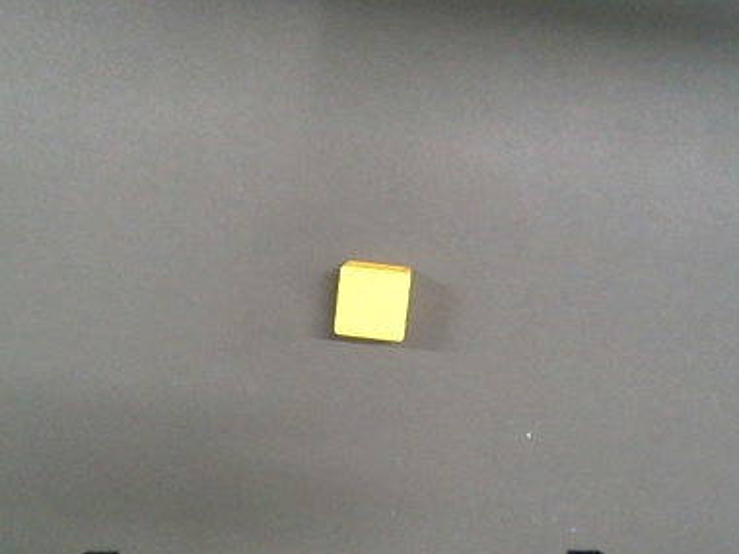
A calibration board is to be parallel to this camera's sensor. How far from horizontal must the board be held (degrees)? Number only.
6
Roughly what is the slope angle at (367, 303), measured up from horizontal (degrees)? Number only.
2
